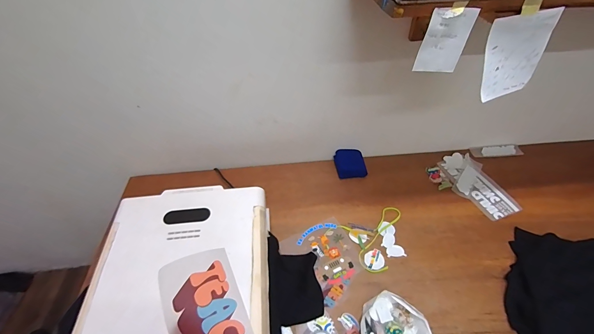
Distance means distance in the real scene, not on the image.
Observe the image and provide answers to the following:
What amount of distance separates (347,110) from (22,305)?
198.6cm

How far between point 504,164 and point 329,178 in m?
0.690

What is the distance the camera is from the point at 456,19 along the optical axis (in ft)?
1.509

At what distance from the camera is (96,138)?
50.64 inches

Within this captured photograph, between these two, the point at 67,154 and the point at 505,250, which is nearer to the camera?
the point at 505,250

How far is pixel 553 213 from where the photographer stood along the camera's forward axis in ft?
3.045

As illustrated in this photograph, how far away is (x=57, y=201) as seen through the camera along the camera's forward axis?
1.384 meters

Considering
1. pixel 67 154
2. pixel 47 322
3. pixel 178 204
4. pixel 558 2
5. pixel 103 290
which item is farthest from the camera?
pixel 47 322

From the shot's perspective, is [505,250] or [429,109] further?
[429,109]

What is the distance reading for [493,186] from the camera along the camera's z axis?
102.2 centimetres

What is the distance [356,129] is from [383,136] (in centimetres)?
11.9

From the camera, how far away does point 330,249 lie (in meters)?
0.870

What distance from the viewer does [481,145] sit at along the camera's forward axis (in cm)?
115.8

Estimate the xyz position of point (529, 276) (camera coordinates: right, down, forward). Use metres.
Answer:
(0.626, 0.296, 0.754)

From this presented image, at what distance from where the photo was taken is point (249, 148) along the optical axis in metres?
1.063

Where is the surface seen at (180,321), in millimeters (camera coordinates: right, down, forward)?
(-95, 127, 230)

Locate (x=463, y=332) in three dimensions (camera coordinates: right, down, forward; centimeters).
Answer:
(42.2, 42.0, 71.0)

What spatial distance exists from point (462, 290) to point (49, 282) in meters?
2.053

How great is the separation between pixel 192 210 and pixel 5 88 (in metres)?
0.702

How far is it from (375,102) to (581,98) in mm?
849

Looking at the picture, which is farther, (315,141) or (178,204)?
(315,141)

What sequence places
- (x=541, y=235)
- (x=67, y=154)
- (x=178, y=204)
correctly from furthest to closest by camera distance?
(x=67, y=154) > (x=541, y=235) > (x=178, y=204)

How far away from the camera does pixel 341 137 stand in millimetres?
1098
